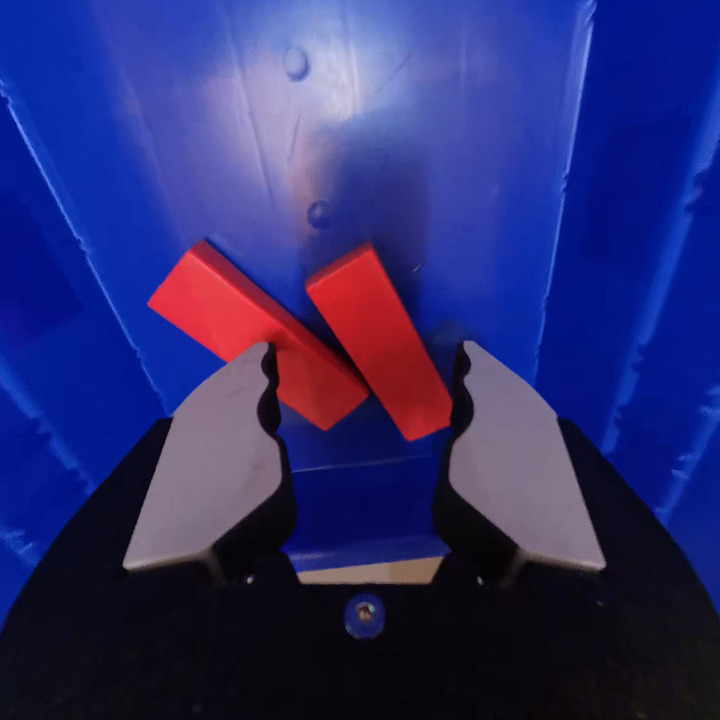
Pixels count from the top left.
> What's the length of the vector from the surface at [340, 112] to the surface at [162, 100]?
About 0.057 metres
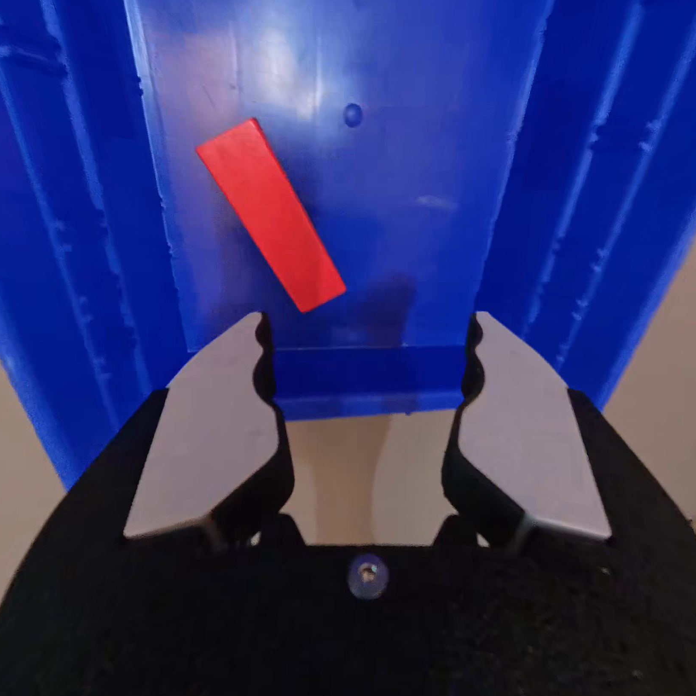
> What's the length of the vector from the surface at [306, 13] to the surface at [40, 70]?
About 0.104 metres
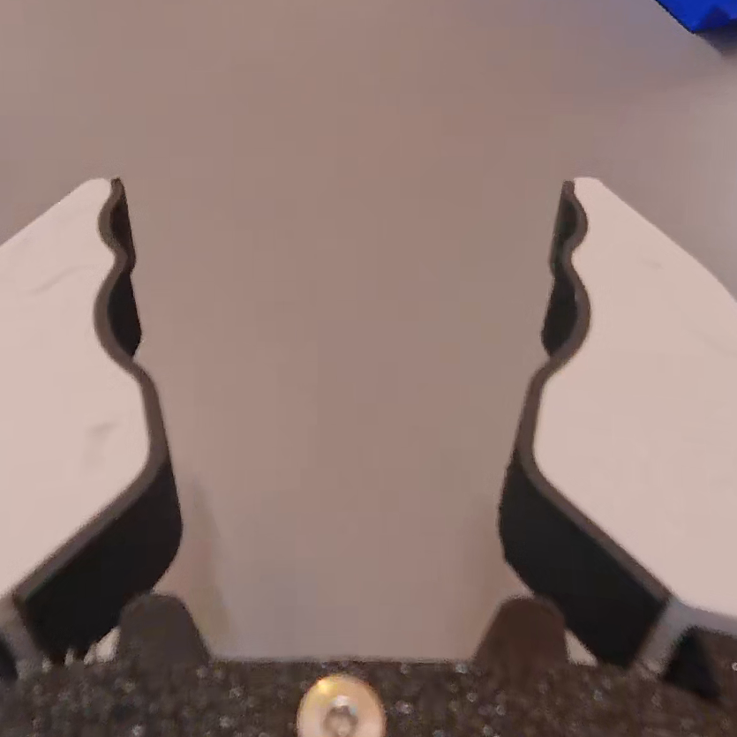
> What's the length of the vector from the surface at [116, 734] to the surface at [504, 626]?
About 0.030 metres
